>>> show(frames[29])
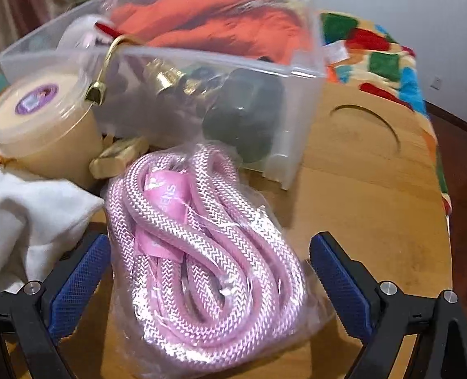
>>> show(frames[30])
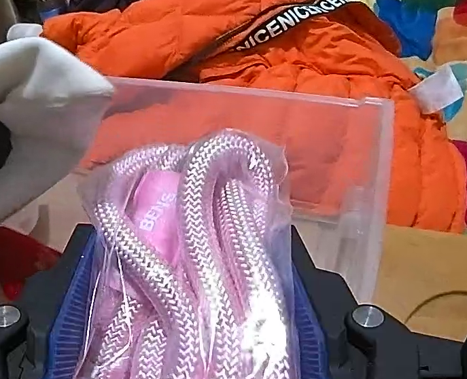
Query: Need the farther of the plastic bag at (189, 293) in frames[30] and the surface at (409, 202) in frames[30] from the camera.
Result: surface at (409, 202) in frames[30]
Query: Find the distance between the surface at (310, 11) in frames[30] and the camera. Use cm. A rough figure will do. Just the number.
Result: 35
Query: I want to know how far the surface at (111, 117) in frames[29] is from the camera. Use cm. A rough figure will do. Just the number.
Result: 15
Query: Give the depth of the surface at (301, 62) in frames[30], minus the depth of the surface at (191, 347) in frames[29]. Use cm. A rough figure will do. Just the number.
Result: 27
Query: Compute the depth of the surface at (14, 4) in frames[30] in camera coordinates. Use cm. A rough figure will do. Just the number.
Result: 161
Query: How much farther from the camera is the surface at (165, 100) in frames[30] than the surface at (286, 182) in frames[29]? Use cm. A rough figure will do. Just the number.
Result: 6
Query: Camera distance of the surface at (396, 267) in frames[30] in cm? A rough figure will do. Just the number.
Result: 21
